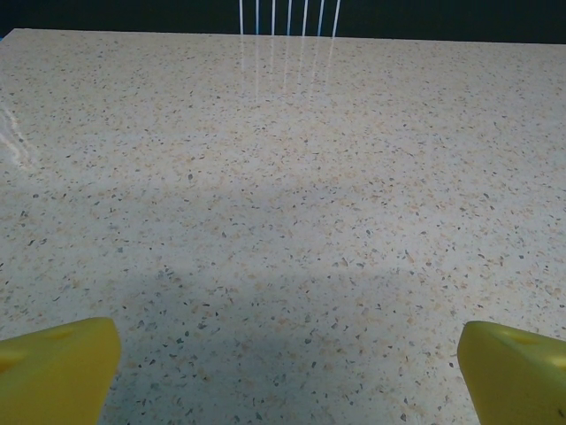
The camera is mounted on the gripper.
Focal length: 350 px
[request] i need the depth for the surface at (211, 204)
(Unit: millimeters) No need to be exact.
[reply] The depth is 225 millimetres.
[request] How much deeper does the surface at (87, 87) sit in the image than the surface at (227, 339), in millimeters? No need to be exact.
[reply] It's 145 millimetres farther away.
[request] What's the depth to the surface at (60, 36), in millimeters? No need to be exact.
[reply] The surface at (60, 36) sits about 378 millimetres away.
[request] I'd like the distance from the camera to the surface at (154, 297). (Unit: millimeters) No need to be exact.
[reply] Maybe 180 millimetres.
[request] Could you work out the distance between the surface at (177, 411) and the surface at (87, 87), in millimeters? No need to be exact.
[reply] 292 millimetres
